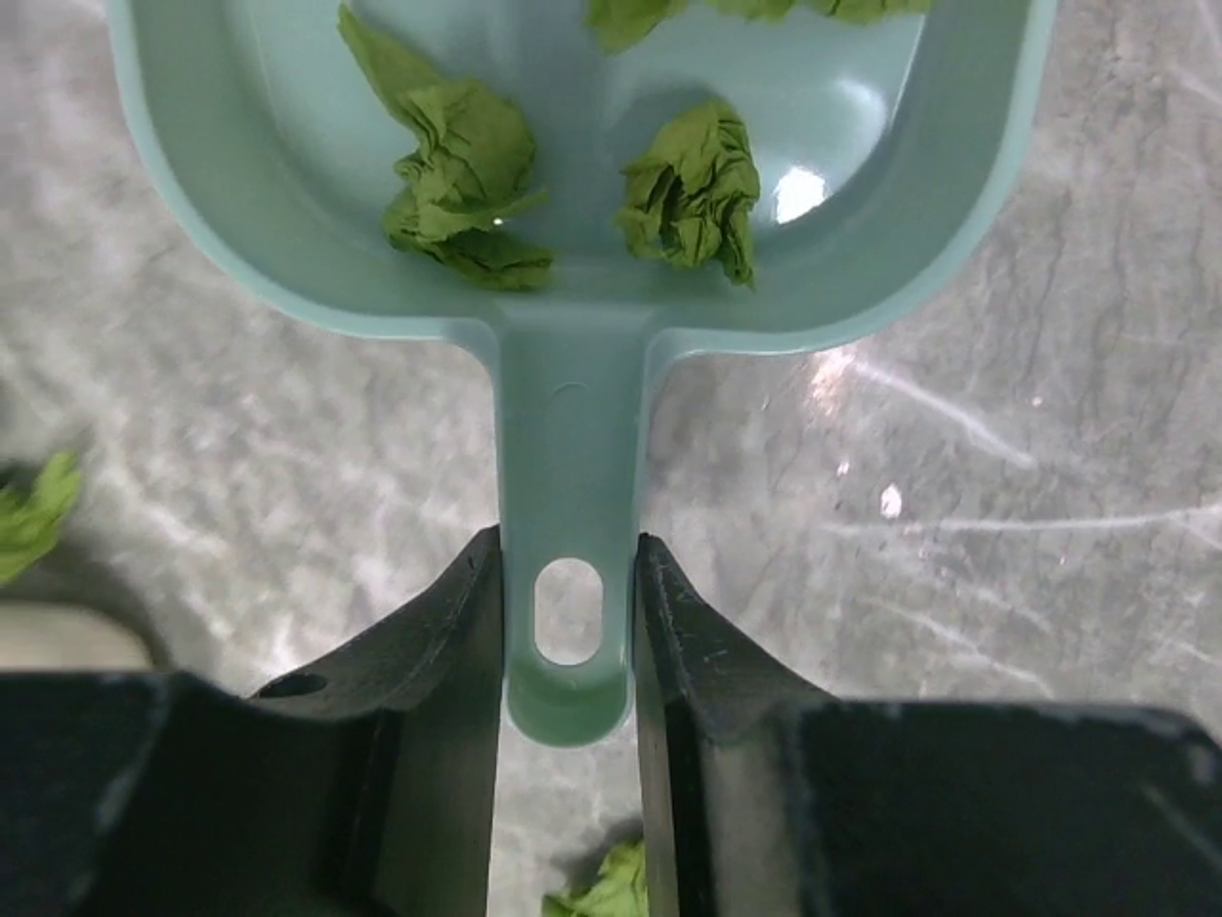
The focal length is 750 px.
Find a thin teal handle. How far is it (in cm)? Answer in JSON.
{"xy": [569, 373], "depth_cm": 12.9}
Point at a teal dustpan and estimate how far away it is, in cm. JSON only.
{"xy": [888, 125], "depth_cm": 13.9}
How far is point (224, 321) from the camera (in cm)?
16.4
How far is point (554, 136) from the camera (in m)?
0.14
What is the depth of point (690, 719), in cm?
6.5
